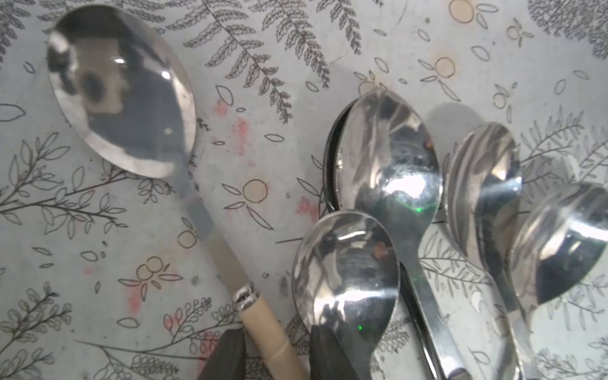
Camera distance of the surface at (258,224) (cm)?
Approximately 10.1 cm.
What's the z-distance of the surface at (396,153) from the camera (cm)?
Approximately 9.4 cm.
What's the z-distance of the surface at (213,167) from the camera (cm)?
Approximately 9.8 cm.
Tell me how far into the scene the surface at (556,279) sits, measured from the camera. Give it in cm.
Approximately 11.8 cm.
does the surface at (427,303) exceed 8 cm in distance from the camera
Yes.
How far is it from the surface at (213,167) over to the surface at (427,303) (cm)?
Approximately 8.7 cm.
